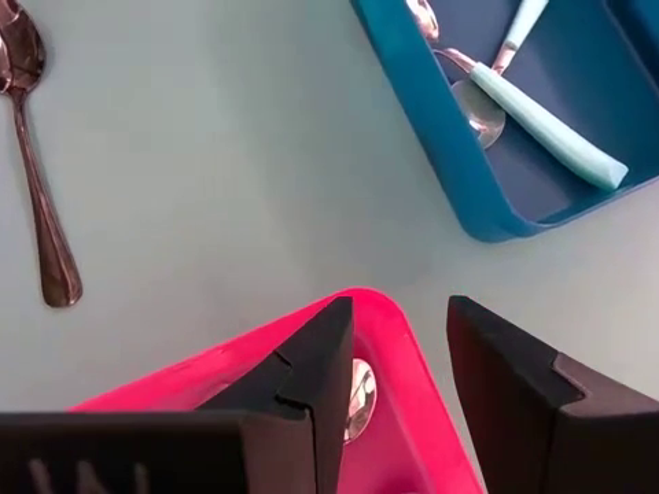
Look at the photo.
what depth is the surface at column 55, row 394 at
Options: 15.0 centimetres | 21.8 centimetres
21.8 centimetres
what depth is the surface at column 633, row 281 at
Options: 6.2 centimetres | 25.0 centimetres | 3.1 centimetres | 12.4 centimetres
25.0 centimetres
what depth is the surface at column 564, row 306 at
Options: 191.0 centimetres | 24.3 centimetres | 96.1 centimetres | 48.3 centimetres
24.3 centimetres
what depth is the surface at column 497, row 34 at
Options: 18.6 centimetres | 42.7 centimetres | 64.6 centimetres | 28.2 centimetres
28.2 centimetres
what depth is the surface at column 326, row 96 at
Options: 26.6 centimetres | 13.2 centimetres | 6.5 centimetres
26.6 centimetres
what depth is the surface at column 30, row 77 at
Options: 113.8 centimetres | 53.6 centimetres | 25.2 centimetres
25.2 centimetres
